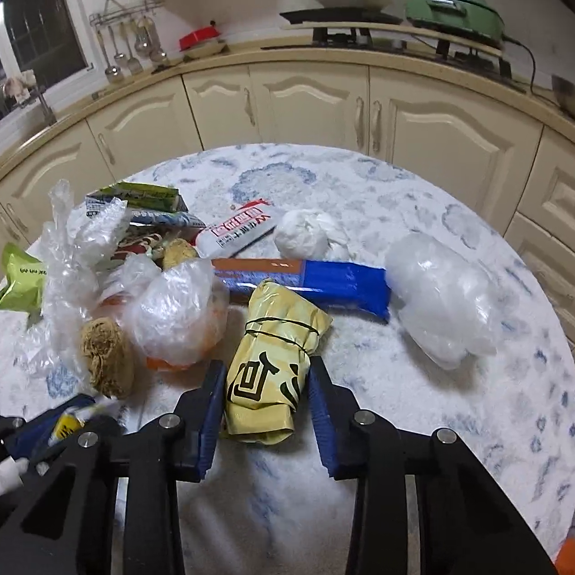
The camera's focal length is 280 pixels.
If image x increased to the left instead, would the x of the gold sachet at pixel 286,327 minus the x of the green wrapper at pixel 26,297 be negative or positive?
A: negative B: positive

A

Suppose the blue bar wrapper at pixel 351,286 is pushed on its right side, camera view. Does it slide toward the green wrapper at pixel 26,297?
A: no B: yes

B

